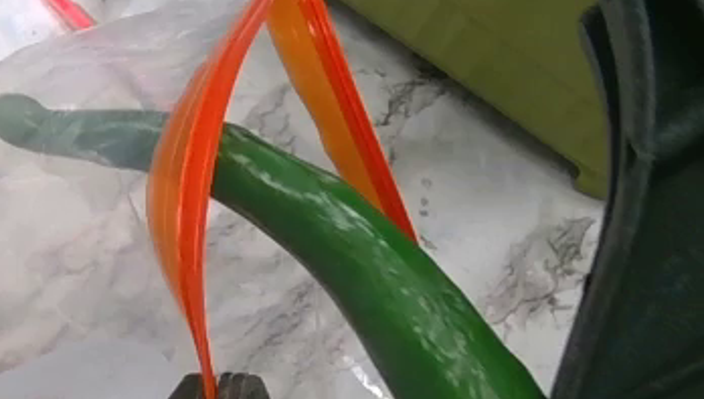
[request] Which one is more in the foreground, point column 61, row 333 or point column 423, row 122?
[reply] point column 61, row 333
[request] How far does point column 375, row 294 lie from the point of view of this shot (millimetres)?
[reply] approximately 172 mm
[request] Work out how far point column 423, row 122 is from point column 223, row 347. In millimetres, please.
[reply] approximately 182 mm
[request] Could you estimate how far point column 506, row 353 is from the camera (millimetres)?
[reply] approximately 176 mm
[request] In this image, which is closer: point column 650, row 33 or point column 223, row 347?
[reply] point column 650, row 33
